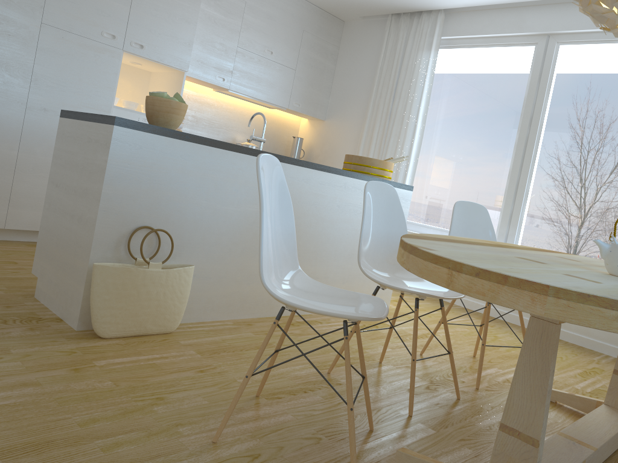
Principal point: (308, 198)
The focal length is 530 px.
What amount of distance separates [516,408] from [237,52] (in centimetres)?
432

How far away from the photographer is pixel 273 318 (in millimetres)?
3160

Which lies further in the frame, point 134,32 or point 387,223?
point 134,32

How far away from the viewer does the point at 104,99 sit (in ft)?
13.4

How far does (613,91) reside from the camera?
166 inches

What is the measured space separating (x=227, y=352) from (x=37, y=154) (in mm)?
2313

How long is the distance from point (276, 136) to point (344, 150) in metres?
0.83

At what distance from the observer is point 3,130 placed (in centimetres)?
362

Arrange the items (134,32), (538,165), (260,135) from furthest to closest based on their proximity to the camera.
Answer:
(260,135) → (538,165) → (134,32)

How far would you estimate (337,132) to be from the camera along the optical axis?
19.7ft

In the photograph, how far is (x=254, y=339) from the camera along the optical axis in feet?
8.81

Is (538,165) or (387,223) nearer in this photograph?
(387,223)

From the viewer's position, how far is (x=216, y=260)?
281 cm

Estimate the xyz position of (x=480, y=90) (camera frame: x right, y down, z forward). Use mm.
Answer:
(1594, -999, 4976)

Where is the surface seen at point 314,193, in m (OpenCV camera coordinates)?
(0.03, -0.02, 3.27)

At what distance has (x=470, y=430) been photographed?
2.09m

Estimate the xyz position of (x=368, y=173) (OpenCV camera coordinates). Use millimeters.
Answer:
(430, -177, 3863)

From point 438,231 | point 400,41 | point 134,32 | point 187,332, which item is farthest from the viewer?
point 400,41

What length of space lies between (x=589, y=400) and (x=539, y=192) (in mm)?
2310

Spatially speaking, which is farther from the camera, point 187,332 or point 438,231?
point 438,231

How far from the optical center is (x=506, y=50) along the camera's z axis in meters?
4.84

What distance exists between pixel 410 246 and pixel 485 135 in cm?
382

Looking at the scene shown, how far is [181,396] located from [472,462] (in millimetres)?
1033
